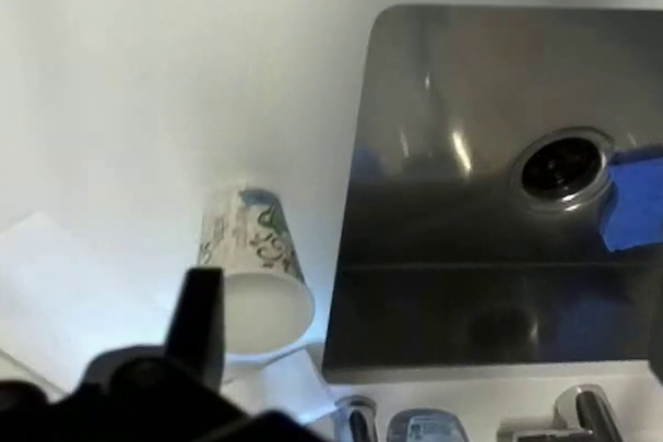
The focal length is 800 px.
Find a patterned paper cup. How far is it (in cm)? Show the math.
Location: (250, 238)
Endpoints: (225, 188), (278, 355)
Apparent size = sqrt((278 - 225)**2 + (355 - 188)**2) = 175 px
Physical size ~ 13.1 cm
Distance from the camera = focal length * physical size / apparent size = 800 * 13.1 / 175 = 59.9 cm
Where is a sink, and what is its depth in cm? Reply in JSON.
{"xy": [444, 92], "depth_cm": 79.3}
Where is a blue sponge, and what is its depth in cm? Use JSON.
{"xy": [640, 200], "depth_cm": 89.2}
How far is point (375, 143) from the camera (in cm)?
82.9
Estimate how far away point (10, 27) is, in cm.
51.2
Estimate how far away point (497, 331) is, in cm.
91.0
